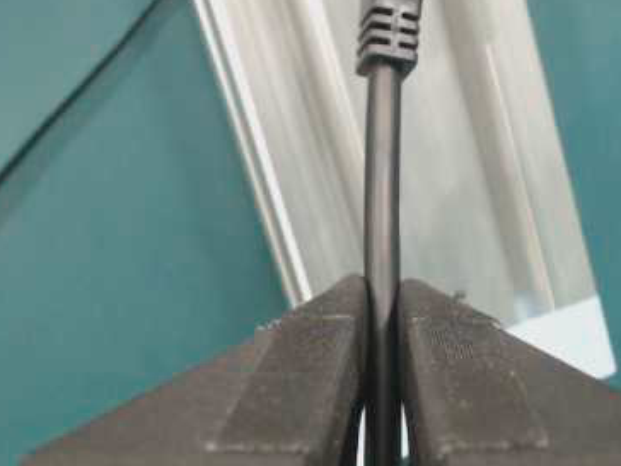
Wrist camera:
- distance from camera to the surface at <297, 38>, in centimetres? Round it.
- 21 cm.
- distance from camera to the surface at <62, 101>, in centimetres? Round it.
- 23 cm.
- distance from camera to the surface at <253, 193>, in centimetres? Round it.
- 24 cm.
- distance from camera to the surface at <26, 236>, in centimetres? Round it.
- 23 cm.
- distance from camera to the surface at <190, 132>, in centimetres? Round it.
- 23 cm.
